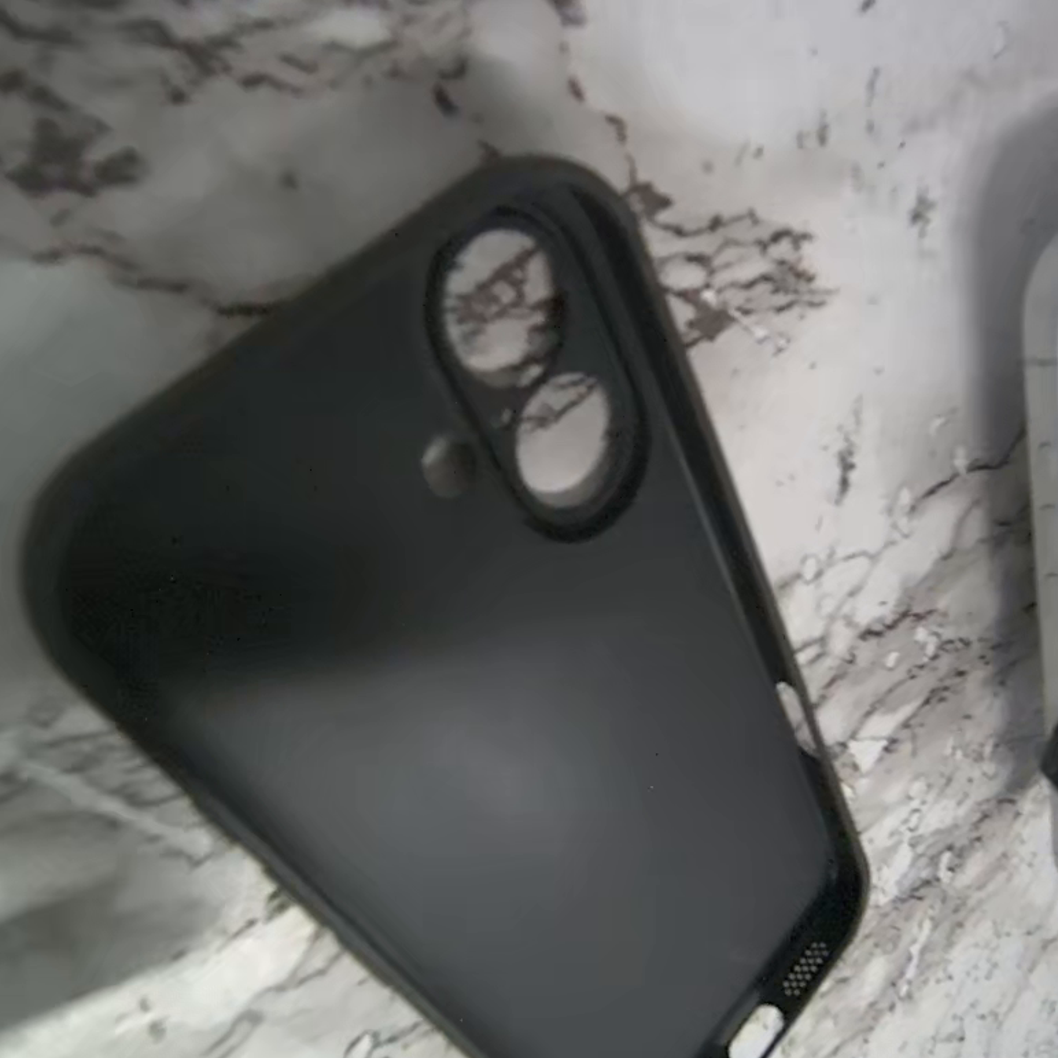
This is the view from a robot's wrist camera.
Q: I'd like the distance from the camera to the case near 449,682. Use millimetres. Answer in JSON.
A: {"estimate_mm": 120}
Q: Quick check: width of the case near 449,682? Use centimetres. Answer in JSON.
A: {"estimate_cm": 8.0}
